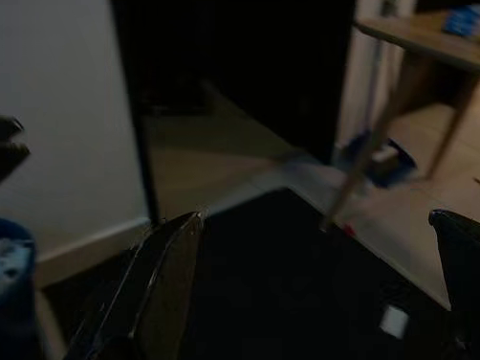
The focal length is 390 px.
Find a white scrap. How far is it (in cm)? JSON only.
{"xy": [394, 320], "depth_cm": 105.1}
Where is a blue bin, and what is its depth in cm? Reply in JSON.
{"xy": [6, 274], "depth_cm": 80.5}
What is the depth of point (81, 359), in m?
0.06
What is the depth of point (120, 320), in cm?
6.8
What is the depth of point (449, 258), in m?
0.10
